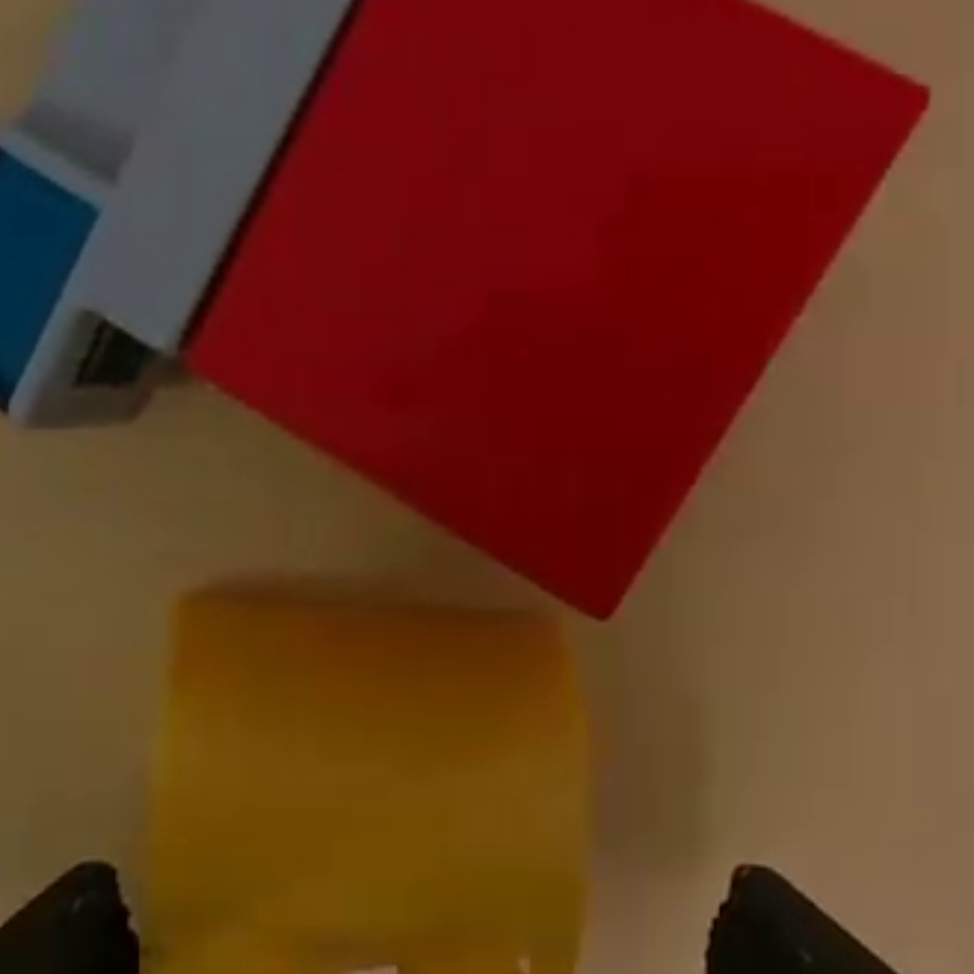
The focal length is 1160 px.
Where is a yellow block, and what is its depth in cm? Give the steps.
Location: (374, 771)
Opposite edges: (134, 897), (584, 902)
Apparent size = √((584 − 134)² + (902 − 897)²) = 450 px
Real size ≈ 3.3 cm
Depth = focal length × real size / apparent size = 1160 × 3.3 / 450 = 8.5 cm
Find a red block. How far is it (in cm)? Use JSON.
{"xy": [566, 205], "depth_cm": 6.4}
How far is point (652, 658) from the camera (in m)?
0.104
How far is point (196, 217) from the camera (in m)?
0.070
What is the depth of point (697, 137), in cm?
6.2
